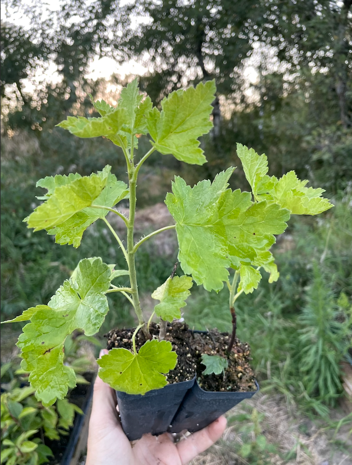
Question: Range to the black plastic pot at pixel [205, 407]?
A) 19 cm
B) 54 cm
C) 32 cm
Answer: C

Question: What's the depth of the plant stem at pixel [131, 252] in this frame?
A) 41 cm
B) 23 cm
Answer: B

Question: I need the actual distance from the black plastic pot at pixel [205, 407] to the spot at [194, 258], not the on-screen one.
A) 10 cm
B) 17 cm
Answer: B

Question: What depth does the camera see the spot at [44, 336] at?
A) 22 cm
B) 13 cm
C) 8 cm
D) 36 cm
Answer: A

Question: Say how far the plant stem at pixel [131, 252] is from the spot at [44, 336].
A) 7 cm
B) 4 cm
Answer: A

Question: How much is the distance from the spot at [160, 119] to the spot at [212, 269]?
A) 5 cm
B) 16 cm
C) 28 cm
D) 9 cm
Answer: D

Question: How far away from the viewer does the spot at [160, 119] sit?
A) 20 cm
B) 11 cm
Answer: A

